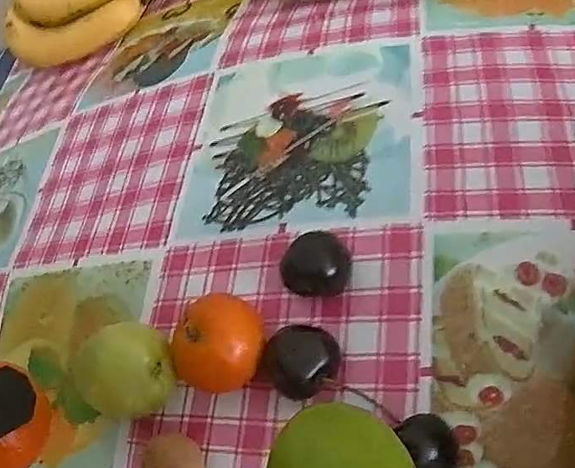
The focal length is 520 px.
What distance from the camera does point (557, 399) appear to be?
147 mm

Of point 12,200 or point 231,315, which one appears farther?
point 12,200

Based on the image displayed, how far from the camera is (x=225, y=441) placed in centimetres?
18.1

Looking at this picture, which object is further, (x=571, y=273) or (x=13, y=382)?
(x=571, y=273)

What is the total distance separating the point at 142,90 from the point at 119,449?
0.753ft

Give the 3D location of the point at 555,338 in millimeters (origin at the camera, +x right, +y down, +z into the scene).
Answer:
(92, 33, 157)

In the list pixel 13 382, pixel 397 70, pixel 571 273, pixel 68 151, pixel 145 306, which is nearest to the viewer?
pixel 13 382

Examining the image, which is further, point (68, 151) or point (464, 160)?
point (68, 151)

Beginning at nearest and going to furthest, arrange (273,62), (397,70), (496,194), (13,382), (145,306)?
(13,382) → (496,194) → (145,306) → (397,70) → (273,62)

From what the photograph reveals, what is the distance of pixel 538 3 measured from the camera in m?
0.25

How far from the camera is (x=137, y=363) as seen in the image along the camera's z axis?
0.18 m

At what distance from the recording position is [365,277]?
0.645 ft

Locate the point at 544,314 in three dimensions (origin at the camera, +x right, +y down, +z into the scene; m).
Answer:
(0.090, 0.025, 0.163)

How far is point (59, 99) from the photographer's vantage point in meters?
0.38

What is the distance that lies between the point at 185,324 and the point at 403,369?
79 mm

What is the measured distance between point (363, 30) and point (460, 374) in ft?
0.66

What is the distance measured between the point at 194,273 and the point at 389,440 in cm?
14.6

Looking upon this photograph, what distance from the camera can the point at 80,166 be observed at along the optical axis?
312 mm

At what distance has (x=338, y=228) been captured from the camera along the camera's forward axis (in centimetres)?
21.2

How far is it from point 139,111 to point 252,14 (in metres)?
0.10

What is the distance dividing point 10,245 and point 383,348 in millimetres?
252

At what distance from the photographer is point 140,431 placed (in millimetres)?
197

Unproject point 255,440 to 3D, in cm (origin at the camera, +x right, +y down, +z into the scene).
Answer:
(-1.3, 7.5, 17.7)
